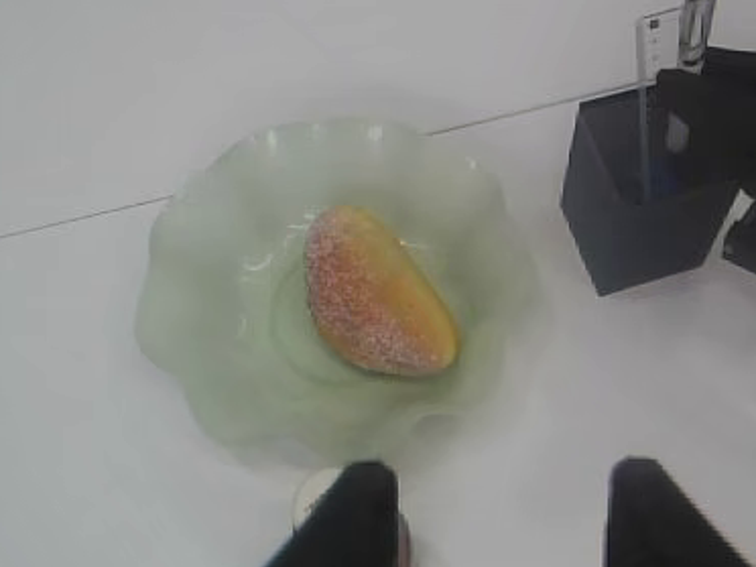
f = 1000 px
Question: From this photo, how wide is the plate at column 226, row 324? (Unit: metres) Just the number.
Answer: 0.210

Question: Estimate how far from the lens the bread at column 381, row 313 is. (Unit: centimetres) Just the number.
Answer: 54.3

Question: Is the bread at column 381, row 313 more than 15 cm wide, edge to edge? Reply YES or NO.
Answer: NO

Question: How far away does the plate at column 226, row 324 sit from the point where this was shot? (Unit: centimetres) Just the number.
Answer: 58.8

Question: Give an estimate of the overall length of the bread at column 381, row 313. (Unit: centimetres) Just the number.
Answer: 10.6

